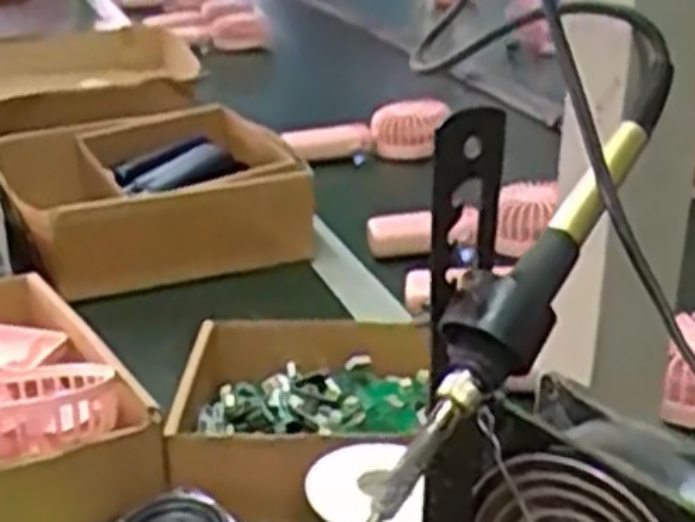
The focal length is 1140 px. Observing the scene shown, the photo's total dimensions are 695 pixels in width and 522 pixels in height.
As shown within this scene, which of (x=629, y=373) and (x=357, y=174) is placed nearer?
(x=629, y=373)

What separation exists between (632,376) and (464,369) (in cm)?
14.8

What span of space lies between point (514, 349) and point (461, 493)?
91 mm

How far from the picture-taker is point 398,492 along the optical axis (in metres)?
0.346

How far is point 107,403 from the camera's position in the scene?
55.2cm

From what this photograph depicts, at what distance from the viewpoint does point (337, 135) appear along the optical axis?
3.667ft

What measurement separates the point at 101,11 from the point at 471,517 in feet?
5.649

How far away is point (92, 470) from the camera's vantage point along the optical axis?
50.8 centimetres

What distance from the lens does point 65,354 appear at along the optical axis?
0.610 metres

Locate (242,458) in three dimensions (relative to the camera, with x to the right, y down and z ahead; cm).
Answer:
(-5.0, 9.3, 53.6)

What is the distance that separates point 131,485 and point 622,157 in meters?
0.271

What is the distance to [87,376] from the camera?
0.580 m

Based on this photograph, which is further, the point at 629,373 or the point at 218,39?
the point at 218,39

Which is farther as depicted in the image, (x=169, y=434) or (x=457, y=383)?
(x=169, y=434)

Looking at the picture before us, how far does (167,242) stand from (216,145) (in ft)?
0.374

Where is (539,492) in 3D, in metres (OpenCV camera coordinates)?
(0.069, 0.083, 0.411)

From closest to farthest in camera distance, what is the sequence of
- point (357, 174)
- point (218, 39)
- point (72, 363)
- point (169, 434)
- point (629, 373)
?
point (629, 373) < point (169, 434) < point (72, 363) < point (357, 174) < point (218, 39)

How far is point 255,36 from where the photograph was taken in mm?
1652

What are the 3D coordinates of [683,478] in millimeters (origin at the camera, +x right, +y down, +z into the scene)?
(114, 74, 387)

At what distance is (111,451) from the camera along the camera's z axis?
51.7 centimetres

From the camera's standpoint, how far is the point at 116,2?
6.524 feet

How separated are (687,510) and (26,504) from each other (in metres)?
0.279

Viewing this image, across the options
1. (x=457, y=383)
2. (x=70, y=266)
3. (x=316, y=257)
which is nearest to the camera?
(x=457, y=383)
